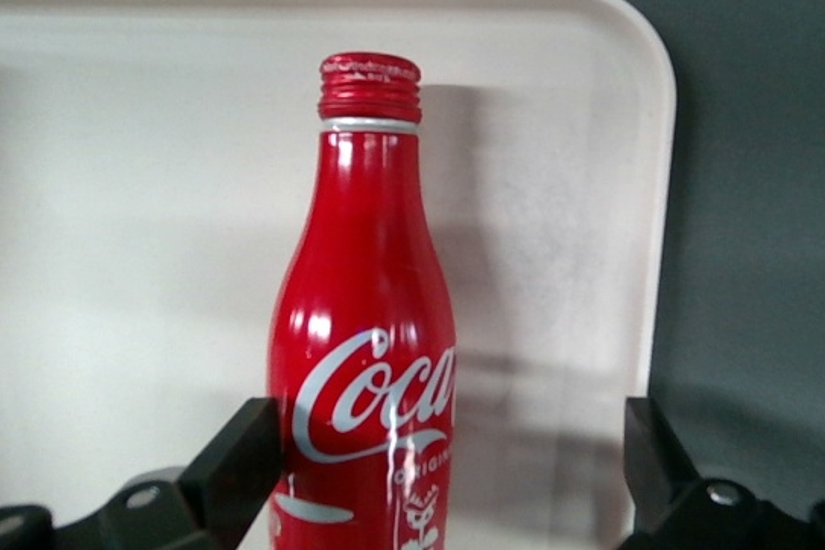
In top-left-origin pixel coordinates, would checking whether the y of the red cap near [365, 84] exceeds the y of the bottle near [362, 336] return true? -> no
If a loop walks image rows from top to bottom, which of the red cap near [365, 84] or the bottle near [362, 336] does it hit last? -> the bottle
